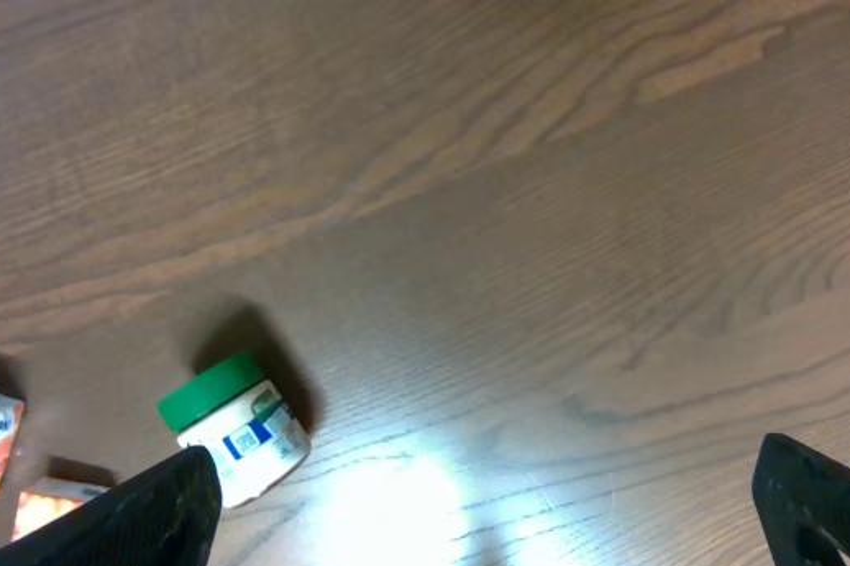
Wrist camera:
> As the wrist camera sees it, which direction, left or right, brings the gripper toward contact with the lid?
left
> If the gripper sweeps from the far right of the camera view to the far left, does it pass the lid after or before passing its current position?
after
